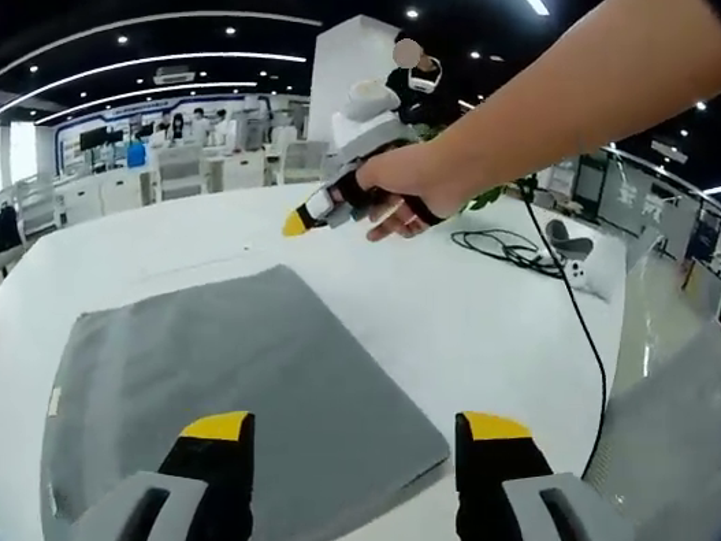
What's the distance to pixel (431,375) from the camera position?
27.9 centimetres
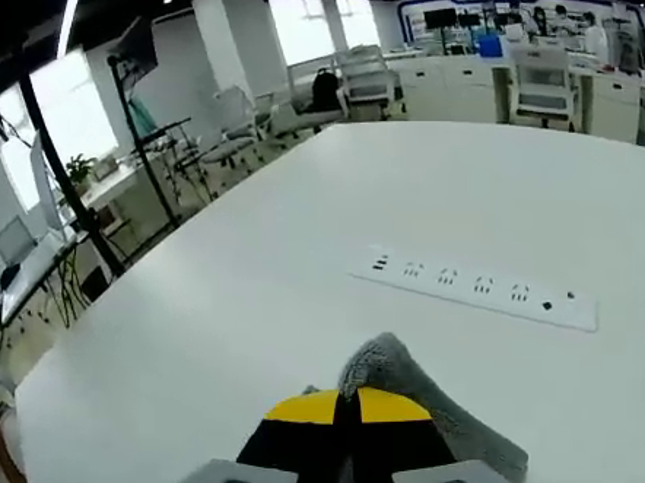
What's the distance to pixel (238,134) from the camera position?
289.5 centimetres
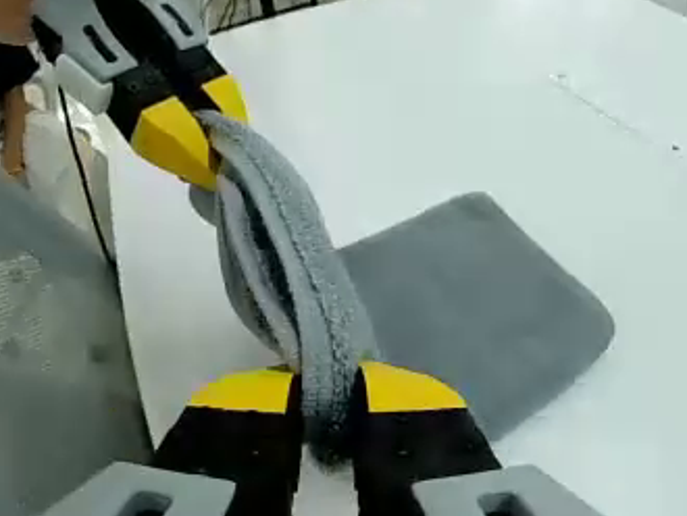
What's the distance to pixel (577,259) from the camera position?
33.9 centimetres
